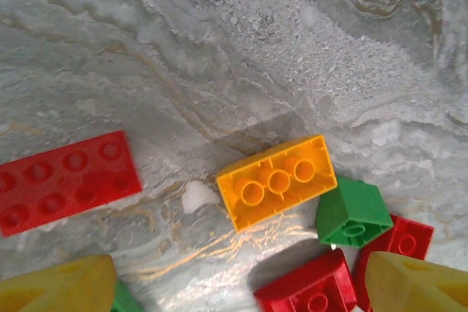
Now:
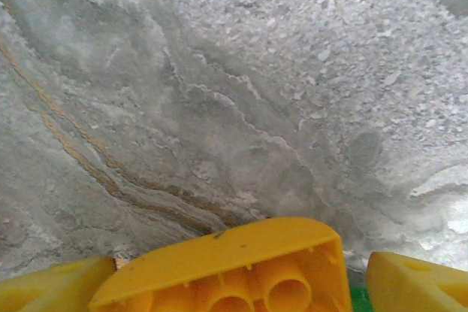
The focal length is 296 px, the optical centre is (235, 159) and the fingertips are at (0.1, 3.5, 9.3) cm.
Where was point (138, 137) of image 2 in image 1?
[217, 106]
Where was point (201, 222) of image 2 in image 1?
[251, 149]
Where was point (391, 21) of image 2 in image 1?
[327, 42]
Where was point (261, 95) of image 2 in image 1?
[274, 81]
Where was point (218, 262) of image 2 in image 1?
[269, 154]
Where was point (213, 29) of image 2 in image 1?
[249, 51]
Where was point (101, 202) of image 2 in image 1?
[199, 143]
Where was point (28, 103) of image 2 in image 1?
[163, 93]
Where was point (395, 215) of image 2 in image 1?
[346, 138]
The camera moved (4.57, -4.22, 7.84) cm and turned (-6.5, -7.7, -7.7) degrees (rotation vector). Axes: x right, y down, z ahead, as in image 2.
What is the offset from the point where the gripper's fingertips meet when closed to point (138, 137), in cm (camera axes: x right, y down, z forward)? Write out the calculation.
Same point in image 1: (217, 106)
Lens distortion: small
Without the rotation = (217, 106) rotated by (6.5, 7.7, 7.7) degrees = (267, 71)
Parallax in x = 267 - 138 = 129 px
Pixels from centre = 267 - 235 = 32 px
Depth = (focal length * move right - pixels from centre * move ahead) / parallax = (296 * 4.57 - 32 * 7.84) / 129 = (1352.72 - 250.88) / 129 = 1101.84 / 129 = 8.5 cm
Right of the camera = (x - centre x) * depth / focal length = (138 - 235) * 8.5 / 296 = -2.8 cm
Down from the camera = (y - centre y) * depth / focal length = (137 - 159) * 8.5 / 296 = -0.6 cm
Offset = (right, down, depth) - fingertips = (-2.8, -0.6, 8.5) - (0.1, 3.5, 9.3) = (-2.9, -4.1, -0.8) cm
Is that point where the fingertips would close? no
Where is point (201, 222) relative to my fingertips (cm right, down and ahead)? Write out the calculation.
Same point in image 1: (251, 149)
Lens distortion: small
Without the rotation = (251, 149) rotated by (6.5, 7.7, 7.7) degrees = (295, 120)
Parallax in y = 120 - 222 = -102 px
Pixels from centre = 120 - 159 = -39 px
Depth = (focal length * move down - pixels from centre * move ahead) / parallax = (296 * (-4.22) - (-39) * 7.84) / (-102) = (-1249.12 - (-305.76)) / (-102) = -943.36 / (-102) = 9.2 cm
Right of the camera = (x - centre x) * depth / focal length = (201 - 235) * 9.2 / 296 = -1.1 cm
Down from the camera = (y - centre y) * depth / focal length = (222 - 159) * 9.2 / 296 = 2.0 cm
Offset = (right, down, depth) - fingertips = (-1.1, 2.0, 9.2) - (0.1, 3.5, 9.3) = (-1.2, -1.5, -0.1) cm
Is that point where the fingertips would close? maybe
